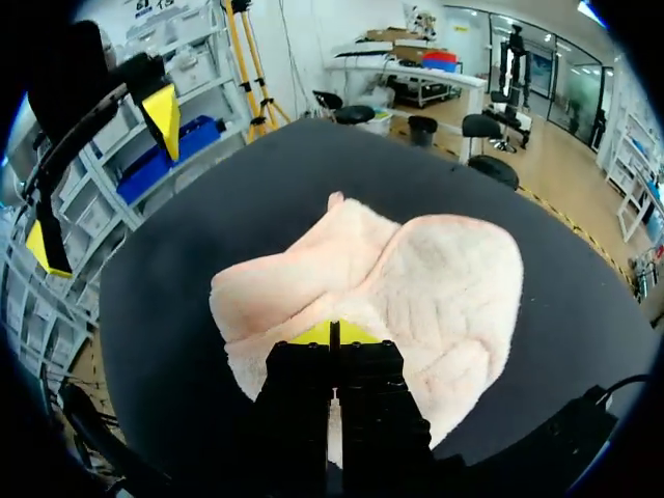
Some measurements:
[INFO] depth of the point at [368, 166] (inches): 13
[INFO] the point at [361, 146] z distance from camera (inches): 14
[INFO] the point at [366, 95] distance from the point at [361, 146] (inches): 99
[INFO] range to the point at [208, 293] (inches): 9
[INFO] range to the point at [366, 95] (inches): 87
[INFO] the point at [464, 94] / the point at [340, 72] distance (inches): 102
